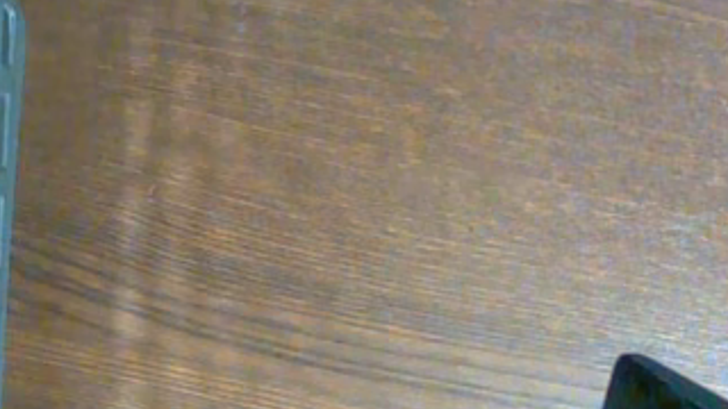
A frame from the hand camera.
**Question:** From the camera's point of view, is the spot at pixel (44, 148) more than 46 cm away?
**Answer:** nope

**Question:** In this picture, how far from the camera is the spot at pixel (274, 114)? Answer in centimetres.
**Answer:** 30.1 cm

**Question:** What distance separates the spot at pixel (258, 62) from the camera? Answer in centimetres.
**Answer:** 30.0 cm

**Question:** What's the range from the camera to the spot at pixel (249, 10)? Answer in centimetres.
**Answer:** 29.8 cm

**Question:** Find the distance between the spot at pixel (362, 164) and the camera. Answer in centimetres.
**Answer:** 30.5 cm

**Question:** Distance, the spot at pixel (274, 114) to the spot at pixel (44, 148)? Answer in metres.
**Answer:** 0.099 m

